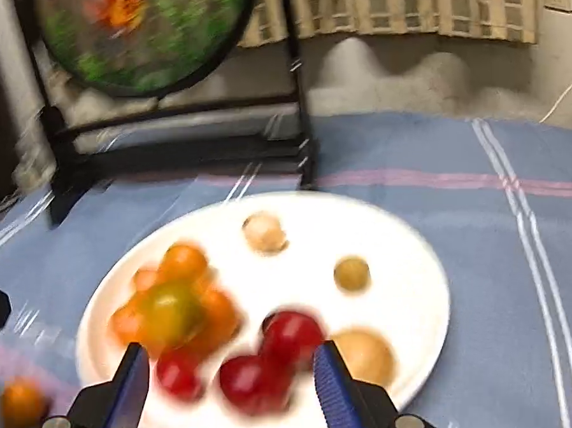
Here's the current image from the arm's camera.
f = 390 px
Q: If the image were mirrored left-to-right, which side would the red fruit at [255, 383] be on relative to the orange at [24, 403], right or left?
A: Left
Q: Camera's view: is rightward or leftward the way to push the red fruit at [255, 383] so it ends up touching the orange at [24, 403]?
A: Leftward
